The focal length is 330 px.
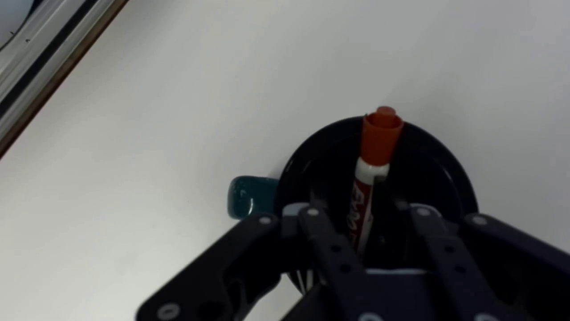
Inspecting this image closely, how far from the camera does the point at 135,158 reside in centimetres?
26.2

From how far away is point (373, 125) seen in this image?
160 mm

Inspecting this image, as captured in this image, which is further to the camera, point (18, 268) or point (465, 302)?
point (18, 268)

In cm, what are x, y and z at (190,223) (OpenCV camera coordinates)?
(-7.4, 4.7, 25.1)

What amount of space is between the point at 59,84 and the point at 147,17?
0.310 feet

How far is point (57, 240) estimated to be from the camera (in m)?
0.25

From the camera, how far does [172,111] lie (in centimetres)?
26.9

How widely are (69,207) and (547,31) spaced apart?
1.372ft

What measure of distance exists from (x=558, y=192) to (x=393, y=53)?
0.17m

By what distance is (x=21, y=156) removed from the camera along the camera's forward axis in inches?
10.41

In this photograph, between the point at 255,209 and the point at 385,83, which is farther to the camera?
the point at 385,83

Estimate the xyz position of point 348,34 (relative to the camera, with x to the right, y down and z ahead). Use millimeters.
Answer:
(52, -108, 280)

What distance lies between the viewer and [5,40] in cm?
24.1

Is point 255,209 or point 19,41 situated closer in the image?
point 255,209

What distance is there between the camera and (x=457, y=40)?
27.8cm

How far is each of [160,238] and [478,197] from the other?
24.5 cm

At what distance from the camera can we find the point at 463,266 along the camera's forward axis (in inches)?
3.53

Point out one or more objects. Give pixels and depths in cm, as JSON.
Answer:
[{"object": "marker", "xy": [380, 138], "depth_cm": 15.5}]
